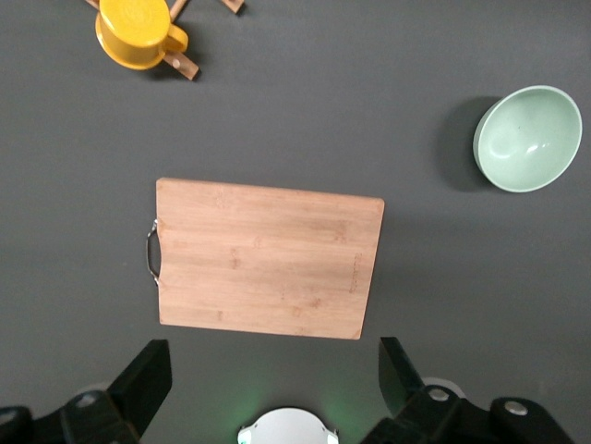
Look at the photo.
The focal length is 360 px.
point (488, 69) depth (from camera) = 19.1 inches
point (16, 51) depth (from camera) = 18.4 inches
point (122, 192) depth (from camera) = 20.7 inches
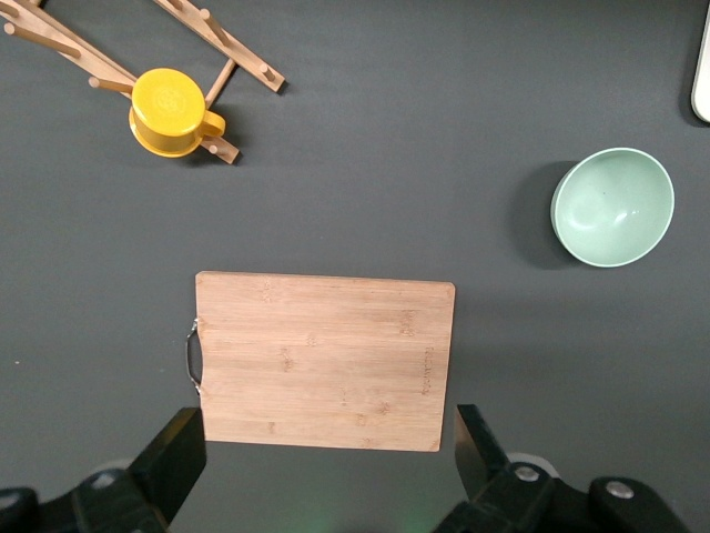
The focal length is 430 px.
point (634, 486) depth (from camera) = 3.8 inches
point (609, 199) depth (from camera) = 20.7 inches
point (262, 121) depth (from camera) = 20.6 inches
